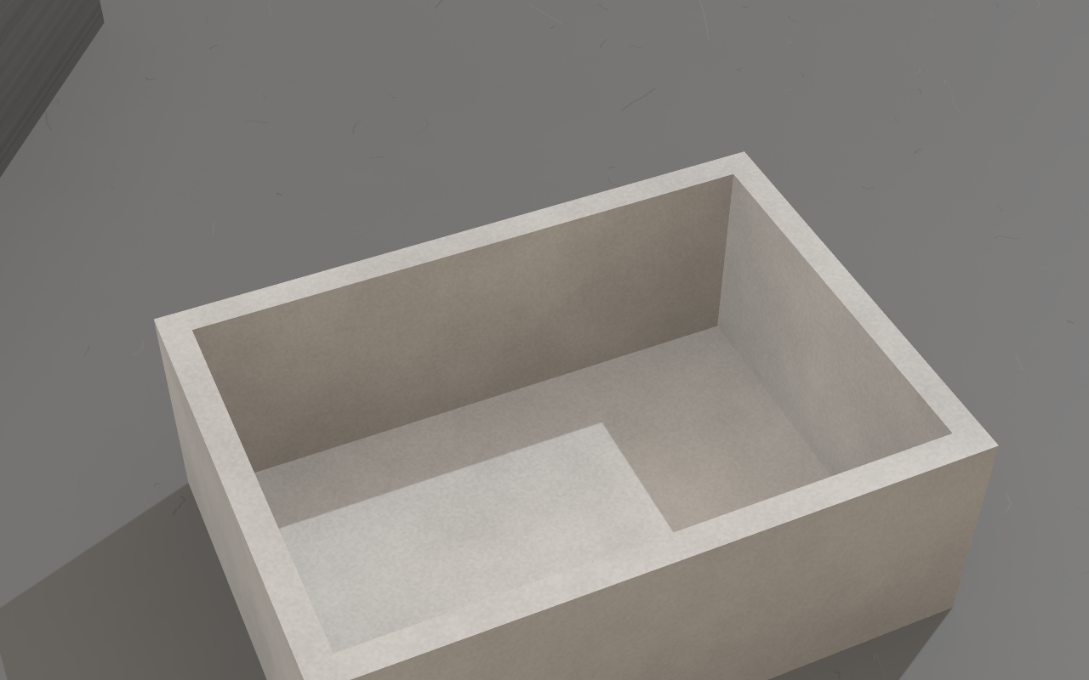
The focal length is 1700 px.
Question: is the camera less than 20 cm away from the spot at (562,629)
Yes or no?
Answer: No

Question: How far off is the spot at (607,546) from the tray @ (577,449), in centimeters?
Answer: They're about 2.6 cm apart.

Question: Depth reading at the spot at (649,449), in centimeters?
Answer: 34.5 cm from the camera.

